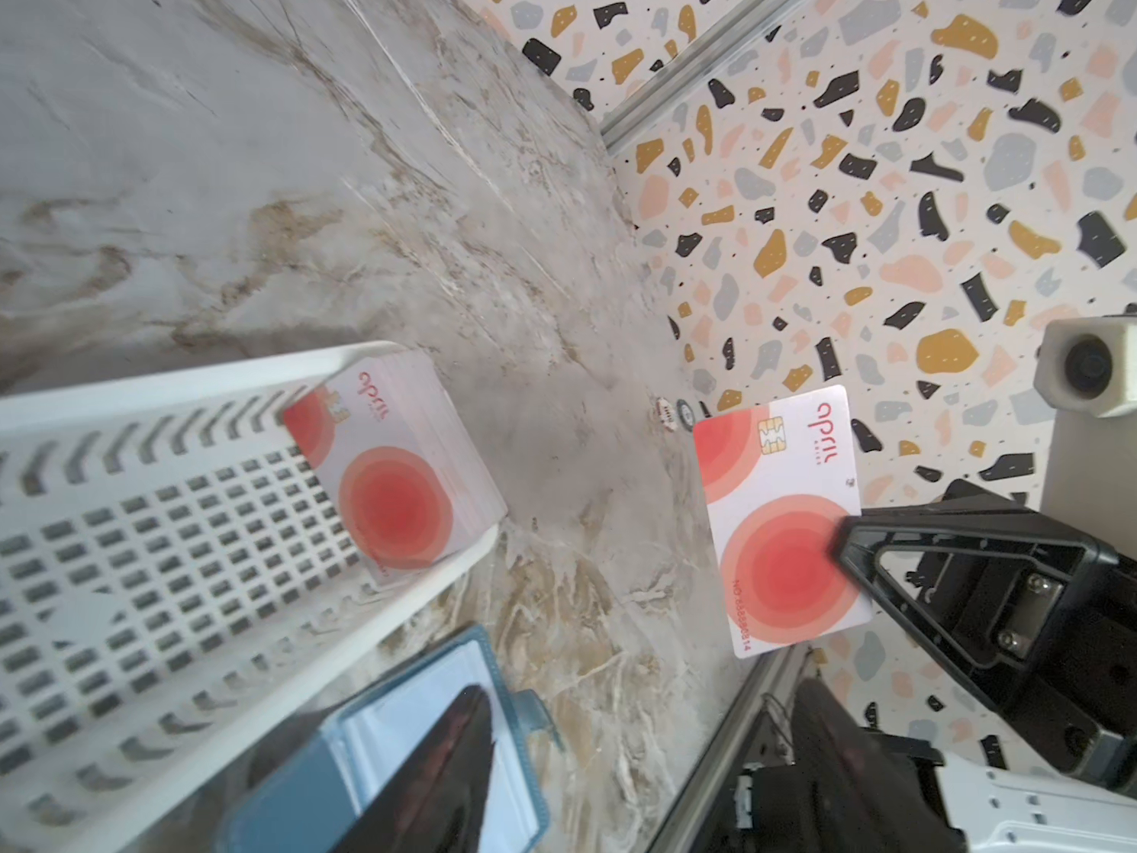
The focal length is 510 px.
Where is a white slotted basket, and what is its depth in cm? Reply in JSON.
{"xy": [149, 595], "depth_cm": 17.5}
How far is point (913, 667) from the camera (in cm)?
67.3
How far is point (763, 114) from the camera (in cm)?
71.7
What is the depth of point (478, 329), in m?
0.364
